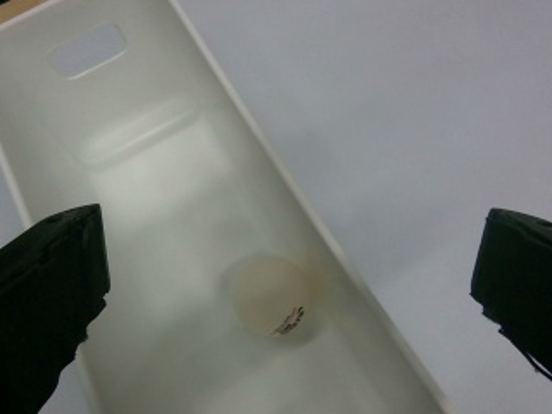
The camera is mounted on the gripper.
How far does the pale ball seen at (269, 295) lie from the point of view of this shot in cm?
20.5 cm, roughly.
How far does the bin seen at (0, 156) lie from the point of view of this shot in cm?
14.5 cm, roughly.
How far does the spot at (421, 299) lie from the point of view of this shot in cm?
21.1 cm, roughly.
How far does the spot at (439, 218) lie from the point of view of this shot in cm?
22.6 cm, roughly.
How far does the spot at (237, 371) lie from the point of view of this shot in cm?
20.2 cm, roughly.
